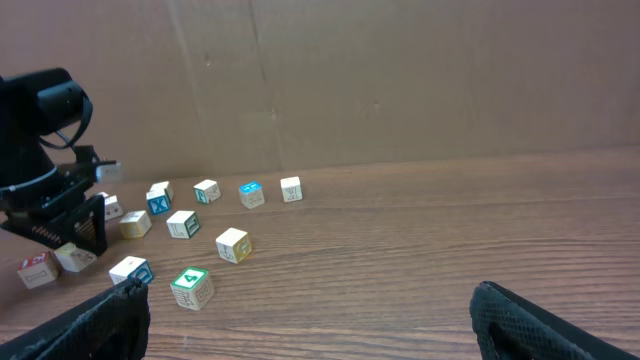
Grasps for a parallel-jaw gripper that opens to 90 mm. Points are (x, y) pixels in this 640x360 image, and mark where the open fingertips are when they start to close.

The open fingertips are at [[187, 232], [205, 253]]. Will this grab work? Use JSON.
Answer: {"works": false, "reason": "finger_hits_object"}

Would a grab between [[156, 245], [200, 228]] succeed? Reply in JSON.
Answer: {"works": false, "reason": "slips"}

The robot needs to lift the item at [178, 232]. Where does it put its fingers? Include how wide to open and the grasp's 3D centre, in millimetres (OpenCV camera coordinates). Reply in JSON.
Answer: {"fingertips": [[164, 237], [206, 221]], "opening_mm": 62, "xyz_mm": [-195, 75, 482]}

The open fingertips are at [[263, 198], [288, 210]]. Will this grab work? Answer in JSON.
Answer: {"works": false, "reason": "misses"}

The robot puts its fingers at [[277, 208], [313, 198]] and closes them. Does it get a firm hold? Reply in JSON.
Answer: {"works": false, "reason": "misses"}

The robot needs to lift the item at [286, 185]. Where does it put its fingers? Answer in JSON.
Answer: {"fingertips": [[274, 199], [309, 190]]}

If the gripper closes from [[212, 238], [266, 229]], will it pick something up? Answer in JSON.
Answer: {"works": false, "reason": "misses"}

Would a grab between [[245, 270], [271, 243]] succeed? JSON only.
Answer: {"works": false, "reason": "misses"}

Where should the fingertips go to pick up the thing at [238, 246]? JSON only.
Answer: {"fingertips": [[213, 258], [257, 244]]}

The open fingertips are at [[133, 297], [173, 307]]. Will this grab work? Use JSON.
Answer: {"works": false, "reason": "finger_hits_object"}

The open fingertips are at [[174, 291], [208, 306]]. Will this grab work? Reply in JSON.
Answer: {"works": true}

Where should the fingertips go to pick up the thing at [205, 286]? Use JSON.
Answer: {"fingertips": [[175, 322], [213, 270]]}

